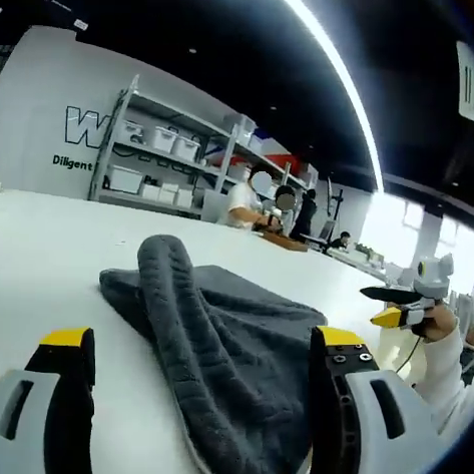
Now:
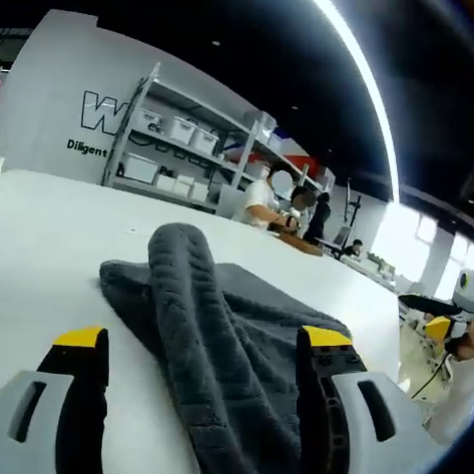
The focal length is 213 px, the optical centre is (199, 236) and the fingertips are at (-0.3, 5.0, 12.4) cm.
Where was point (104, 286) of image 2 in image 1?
[105, 290]
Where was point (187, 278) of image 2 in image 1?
[169, 277]
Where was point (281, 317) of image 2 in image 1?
[255, 307]
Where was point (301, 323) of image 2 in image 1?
[275, 312]
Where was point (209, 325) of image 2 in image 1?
[187, 312]
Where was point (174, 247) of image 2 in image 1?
[157, 254]
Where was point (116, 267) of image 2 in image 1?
[113, 274]
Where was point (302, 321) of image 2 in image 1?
[276, 310]
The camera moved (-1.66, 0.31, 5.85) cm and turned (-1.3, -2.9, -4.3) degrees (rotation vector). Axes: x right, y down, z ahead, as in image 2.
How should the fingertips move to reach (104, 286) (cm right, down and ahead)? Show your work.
In image 1: (105, 290)
Lens distortion: too large to triangulate
Depth ≈ 22.7 cm
Right of the camera ≈ -11.1 cm
Down from the camera ≈ 5.8 cm
Offset = (right, down, depth) - fingertips = (-11.1, 5.8, 22.7) - (-0.3, 5.0, 12.4) = (-10.8, 0.8, 10.3) cm
If I closed now, would that point be between the fingertips? no
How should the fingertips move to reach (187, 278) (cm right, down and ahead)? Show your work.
In image 1: (169, 277)
Lens distortion: too large to triangulate
Depth ≈ 20.3 cm
Right of the camera = (x - centre x) · depth / focal length = (187 - 199) · 20.3 / 213 = -1.1 cm
Down from the camera = (y - centre y) · depth / focal length = (278 - 236) · 20.3 / 213 = 4.0 cm
Offset = (right, down, depth) - fingertips = (-1.1, 4.0, 20.3) - (-0.3, 5.0, 12.4) = (-0.8, -1.0, 7.9) cm
If I closed now, would that point be between the fingertips? no
